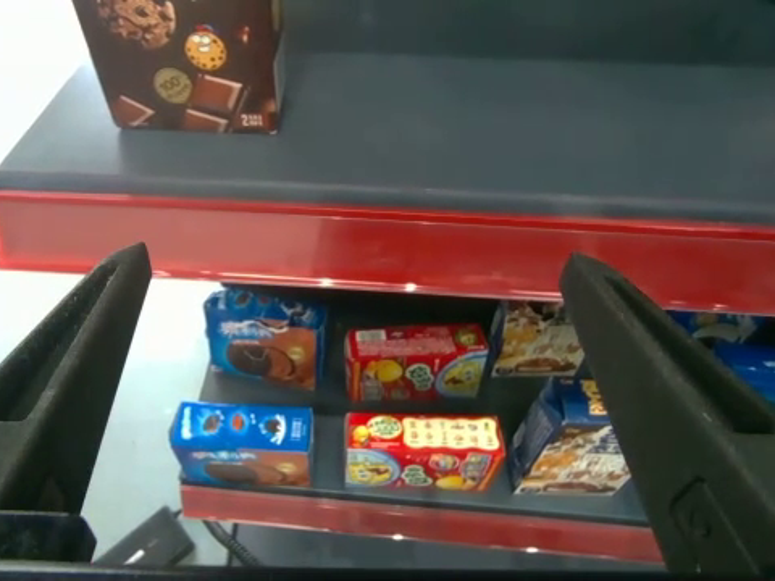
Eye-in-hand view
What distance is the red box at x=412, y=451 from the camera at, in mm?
492mm

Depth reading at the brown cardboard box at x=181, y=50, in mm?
243mm

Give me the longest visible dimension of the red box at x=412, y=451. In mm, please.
145mm

